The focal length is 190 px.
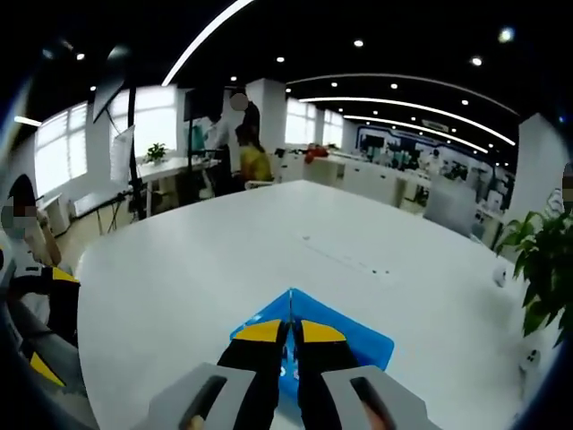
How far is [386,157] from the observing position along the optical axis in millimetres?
4476

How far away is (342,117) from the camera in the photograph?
216.05 inches

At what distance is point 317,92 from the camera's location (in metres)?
4.174

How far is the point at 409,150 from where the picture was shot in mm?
4081

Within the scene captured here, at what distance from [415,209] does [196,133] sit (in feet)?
13.468

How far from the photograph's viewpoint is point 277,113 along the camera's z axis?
3715 mm

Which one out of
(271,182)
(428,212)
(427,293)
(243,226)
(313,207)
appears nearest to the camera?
(427,293)

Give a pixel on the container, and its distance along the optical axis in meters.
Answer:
[363,345], 0.202 meters

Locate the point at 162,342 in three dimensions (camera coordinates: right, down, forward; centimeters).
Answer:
(-18.6, 16.7, 19.6)

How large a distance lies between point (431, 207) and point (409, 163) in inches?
159.67

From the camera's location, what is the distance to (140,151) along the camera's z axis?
2836mm

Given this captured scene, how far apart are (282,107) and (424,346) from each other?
15.278ft

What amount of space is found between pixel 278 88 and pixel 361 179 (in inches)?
114.91

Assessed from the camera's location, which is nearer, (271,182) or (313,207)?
(313,207)

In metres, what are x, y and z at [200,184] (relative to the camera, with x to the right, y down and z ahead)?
(-1.147, -0.582, 2.213)

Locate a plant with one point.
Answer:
(537,269)

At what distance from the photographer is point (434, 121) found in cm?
331.4

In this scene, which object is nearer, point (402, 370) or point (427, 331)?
point (402, 370)

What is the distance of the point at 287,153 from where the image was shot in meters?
3.243
